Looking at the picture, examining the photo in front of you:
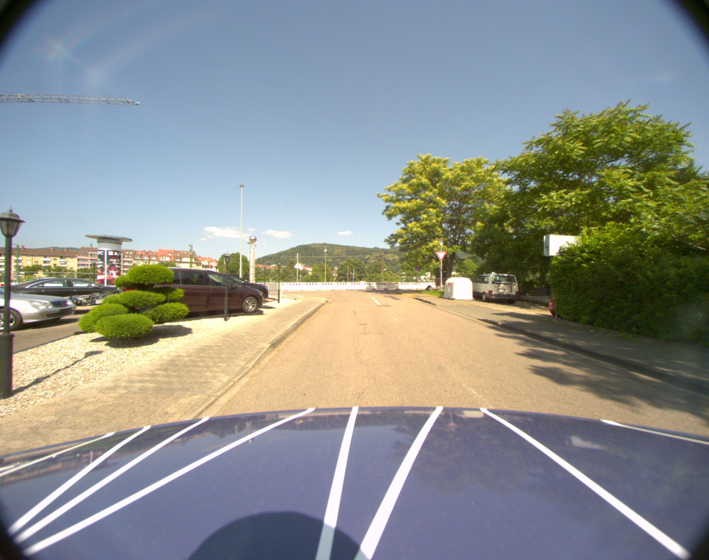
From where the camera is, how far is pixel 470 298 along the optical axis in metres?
16.8

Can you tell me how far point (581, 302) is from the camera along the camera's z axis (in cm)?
760

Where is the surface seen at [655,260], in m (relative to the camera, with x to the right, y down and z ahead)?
(7.07, -0.53, 5.88)

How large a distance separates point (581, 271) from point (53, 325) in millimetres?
16859

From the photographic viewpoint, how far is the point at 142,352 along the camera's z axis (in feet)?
16.9

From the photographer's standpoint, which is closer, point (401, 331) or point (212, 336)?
point (212, 336)

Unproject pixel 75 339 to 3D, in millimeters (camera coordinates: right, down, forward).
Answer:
(-6581, 1319, 5838)

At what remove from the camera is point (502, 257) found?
16.1 metres

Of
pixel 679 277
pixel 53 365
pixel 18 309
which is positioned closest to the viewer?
pixel 53 365

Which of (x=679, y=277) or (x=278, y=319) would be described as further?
(x=278, y=319)

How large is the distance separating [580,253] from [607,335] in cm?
241

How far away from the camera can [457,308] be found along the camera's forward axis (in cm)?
1361

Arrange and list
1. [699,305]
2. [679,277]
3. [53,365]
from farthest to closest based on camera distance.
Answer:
[679,277], [699,305], [53,365]

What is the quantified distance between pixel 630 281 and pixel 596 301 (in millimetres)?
1138

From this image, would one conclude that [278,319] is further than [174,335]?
Yes

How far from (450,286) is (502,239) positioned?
4357 mm

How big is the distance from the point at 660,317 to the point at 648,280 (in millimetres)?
849

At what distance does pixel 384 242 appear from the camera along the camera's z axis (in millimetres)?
27900

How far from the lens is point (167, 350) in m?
5.39

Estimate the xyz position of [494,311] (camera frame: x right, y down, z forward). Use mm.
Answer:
(6766, 1409, 12132)

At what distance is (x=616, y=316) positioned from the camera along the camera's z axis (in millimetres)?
6529

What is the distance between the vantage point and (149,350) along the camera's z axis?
5.29 meters

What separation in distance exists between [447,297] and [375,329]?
1133 cm
